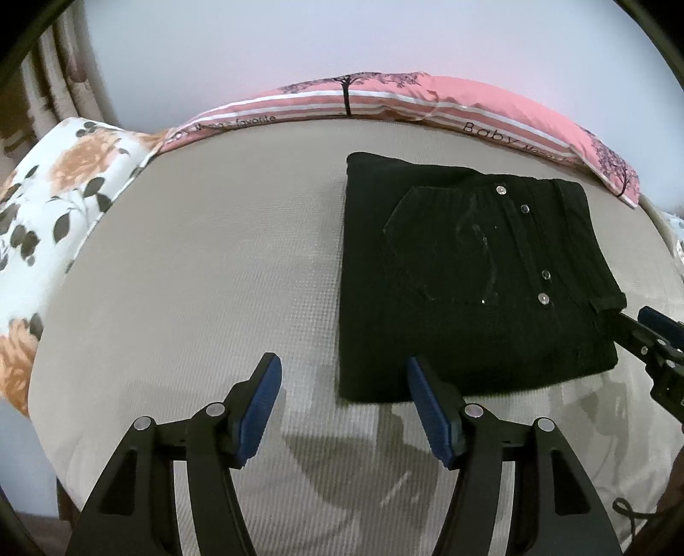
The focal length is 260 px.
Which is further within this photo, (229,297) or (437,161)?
(437,161)

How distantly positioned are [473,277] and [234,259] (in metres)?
0.201

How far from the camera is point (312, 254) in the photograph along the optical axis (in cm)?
22.4

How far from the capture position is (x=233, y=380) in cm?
17.0

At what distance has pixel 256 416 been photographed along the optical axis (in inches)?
3.20

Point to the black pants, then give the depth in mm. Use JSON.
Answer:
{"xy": [470, 274], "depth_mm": 173}

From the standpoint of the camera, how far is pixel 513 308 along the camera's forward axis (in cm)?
15.7

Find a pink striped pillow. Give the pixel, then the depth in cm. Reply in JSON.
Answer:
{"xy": [427, 99], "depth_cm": 29.7}

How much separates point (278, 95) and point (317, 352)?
40.2cm

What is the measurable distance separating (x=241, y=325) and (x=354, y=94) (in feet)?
1.162

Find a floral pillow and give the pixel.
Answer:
(51, 193)

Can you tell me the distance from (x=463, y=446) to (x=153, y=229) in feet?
1.177

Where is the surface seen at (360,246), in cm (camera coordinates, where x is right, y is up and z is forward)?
(1.2, 3.0, 18.5)

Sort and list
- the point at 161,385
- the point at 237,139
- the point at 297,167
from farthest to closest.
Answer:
1. the point at 237,139
2. the point at 297,167
3. the point at 161,385

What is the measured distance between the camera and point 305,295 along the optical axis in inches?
8.02

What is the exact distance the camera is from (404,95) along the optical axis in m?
0.301

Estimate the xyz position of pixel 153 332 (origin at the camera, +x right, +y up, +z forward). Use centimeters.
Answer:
(-17.1, -3.9, 18.9)

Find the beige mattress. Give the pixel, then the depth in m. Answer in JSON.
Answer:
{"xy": [192, 278], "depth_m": 0.217}

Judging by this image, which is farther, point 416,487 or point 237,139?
point 237,139

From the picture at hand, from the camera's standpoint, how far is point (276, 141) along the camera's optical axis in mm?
335

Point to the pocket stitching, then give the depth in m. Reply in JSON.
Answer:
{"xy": [474, 244], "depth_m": 0.185}

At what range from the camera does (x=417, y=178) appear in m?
0.213
